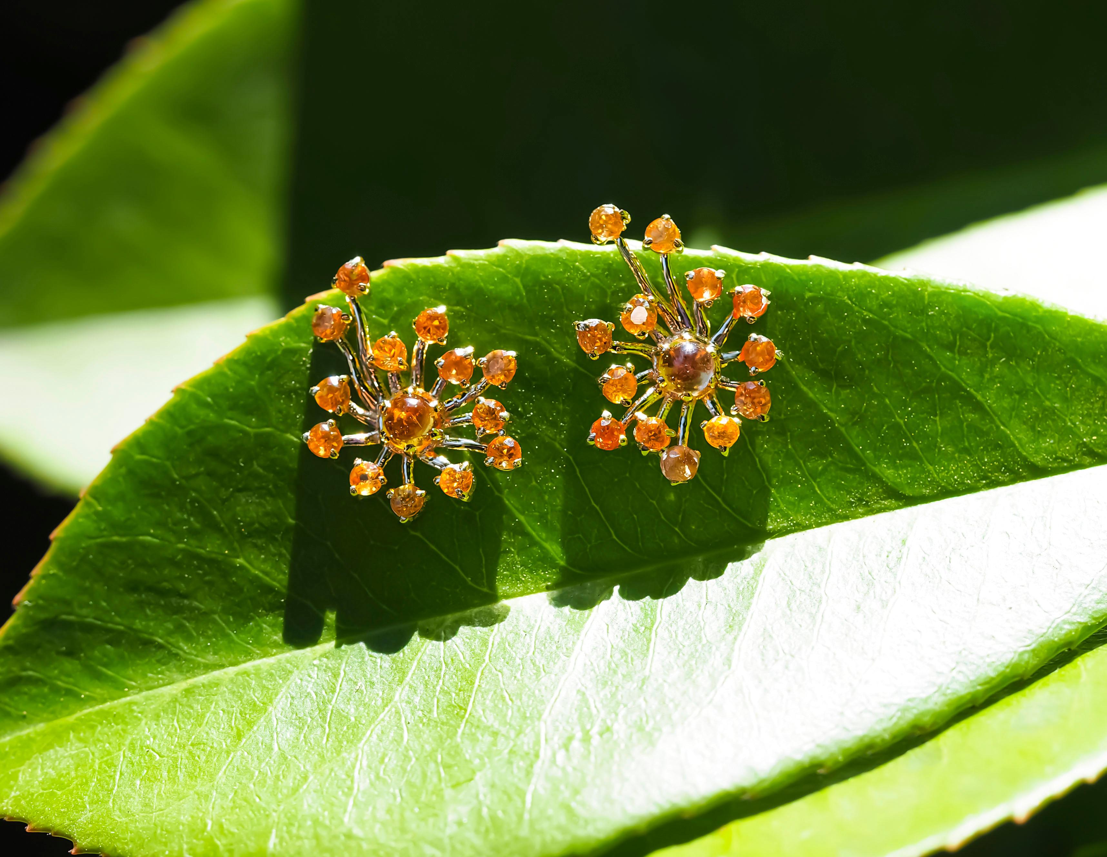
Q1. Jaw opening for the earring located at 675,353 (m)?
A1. approx. 0.013 meters

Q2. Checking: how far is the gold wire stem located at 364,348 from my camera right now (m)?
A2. approx. 0.085 meters

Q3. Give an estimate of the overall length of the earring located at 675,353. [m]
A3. approx. 0.021 meters

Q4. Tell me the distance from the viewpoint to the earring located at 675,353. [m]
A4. approx. 0.085 meters

